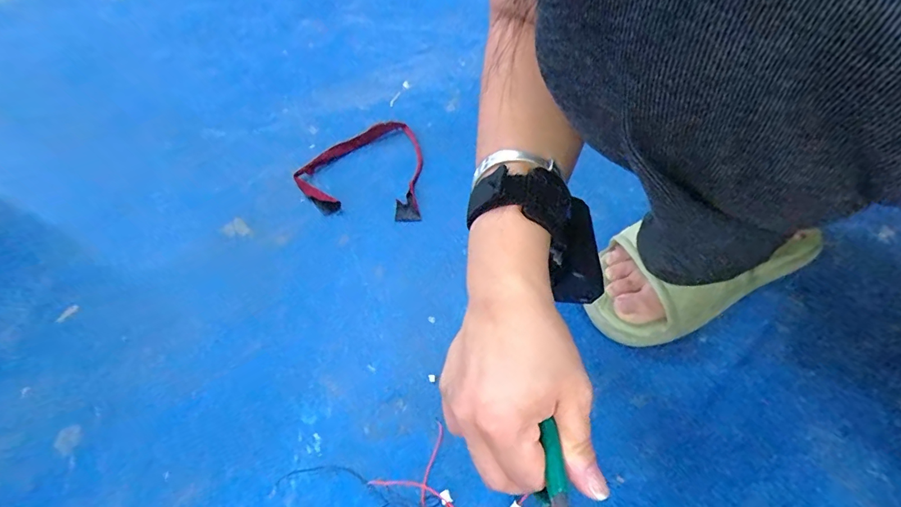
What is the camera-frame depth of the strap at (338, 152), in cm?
56.9
